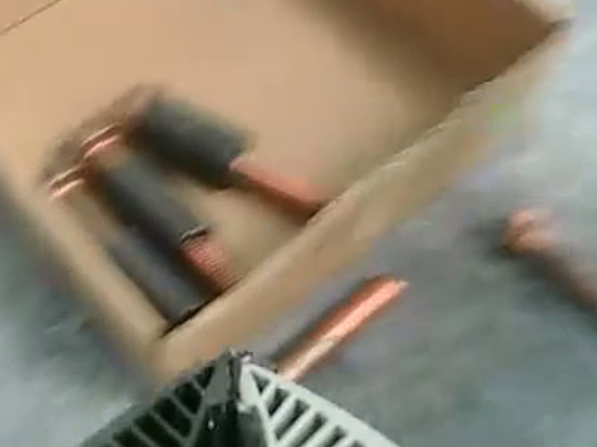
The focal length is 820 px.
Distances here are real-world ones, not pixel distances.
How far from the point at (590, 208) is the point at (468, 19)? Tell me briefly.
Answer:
Straight-line distance, the point at (468, 19) to the point at (590, 208): 2.9in.
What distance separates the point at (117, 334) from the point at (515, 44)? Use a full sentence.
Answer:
From the point at (117, 334) to the point at (515, 44) it is 5.8in.
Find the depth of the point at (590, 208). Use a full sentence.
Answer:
The estimated depth of the point at (590, 208) from the camera is 10.9in.
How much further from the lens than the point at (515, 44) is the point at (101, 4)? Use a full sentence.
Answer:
The distance from the camera to the point at (101, 4) exceeds that to the point at (515, 44) by 2.1in.
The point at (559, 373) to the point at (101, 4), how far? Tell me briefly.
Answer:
Straight-line distance, the point at (559, 373) to the point at (101, 4): 8.2in.
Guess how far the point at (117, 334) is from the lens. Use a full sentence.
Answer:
Looking through the camera, the point at (117, 334) is about 9.3in away.
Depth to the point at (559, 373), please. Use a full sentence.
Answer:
Looking through the camera, the point at (559, 373) is about 9.7in away.
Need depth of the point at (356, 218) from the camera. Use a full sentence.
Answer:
In this image, the depth of the point at (356, 218) is roughly 9.2in.
